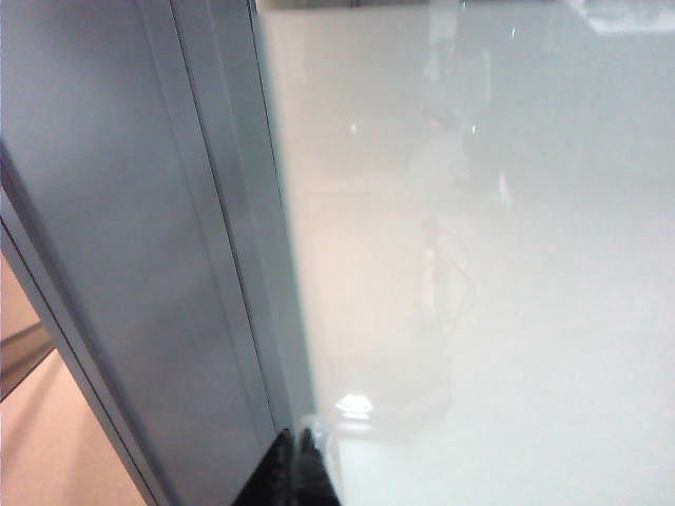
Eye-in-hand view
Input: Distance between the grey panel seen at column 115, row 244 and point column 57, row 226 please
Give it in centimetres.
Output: approx. 6.2 cm
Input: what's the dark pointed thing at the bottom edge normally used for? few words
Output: gripping and picking up objects
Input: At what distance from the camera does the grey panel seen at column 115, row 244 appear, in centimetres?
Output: approx. 48.5 cm
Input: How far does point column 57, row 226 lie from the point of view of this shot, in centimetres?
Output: approx. 48.6 cm
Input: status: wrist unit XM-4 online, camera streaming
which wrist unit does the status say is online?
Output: The wrist unit online is XM-4.
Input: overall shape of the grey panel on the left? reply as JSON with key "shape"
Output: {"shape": "flat and rectangular"}
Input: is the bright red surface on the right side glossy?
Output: The surface on the right is glossy, but it's whitish rather than bright red.
